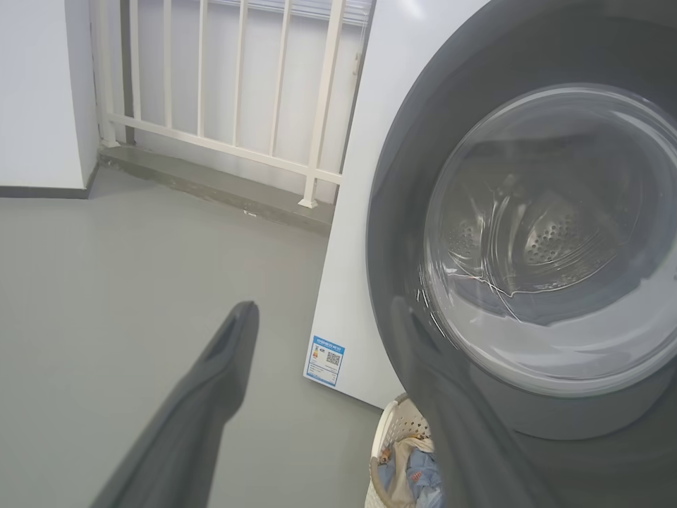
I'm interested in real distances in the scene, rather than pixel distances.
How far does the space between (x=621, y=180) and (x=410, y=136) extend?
0.285 meters

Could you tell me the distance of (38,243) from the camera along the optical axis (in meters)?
1.041

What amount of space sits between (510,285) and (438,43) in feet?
1.222

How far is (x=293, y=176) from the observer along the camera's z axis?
1674mm

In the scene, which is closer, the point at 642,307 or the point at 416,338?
the point at 416,338

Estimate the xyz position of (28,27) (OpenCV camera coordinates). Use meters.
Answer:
(-1.033, -0.760, 1.112)

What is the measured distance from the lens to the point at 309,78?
141.3 cm

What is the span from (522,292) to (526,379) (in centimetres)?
14.7

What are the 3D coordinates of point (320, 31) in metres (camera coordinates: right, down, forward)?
(-0.069, -0.851, 1.348)

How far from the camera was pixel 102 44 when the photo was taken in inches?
64.73

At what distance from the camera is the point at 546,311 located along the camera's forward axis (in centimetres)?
53.9

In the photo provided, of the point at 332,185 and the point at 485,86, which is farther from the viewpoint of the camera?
the point at 332,185

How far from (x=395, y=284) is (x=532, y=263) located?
0.218 m

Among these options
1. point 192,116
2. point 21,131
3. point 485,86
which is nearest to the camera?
point 485,86

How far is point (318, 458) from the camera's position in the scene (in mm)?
587

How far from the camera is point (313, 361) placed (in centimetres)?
70.2

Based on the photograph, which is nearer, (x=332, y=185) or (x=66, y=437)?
(x=66, y=437)

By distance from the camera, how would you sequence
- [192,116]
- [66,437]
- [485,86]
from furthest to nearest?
[192,116] → [66,437] → [485,86]

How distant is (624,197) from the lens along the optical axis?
0.460 meters

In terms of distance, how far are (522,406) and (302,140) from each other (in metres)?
1.288

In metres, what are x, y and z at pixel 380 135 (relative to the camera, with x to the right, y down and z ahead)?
(0.060, -0.169, 0.508)

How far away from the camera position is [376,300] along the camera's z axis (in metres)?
0.591

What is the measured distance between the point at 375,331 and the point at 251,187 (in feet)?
4.124
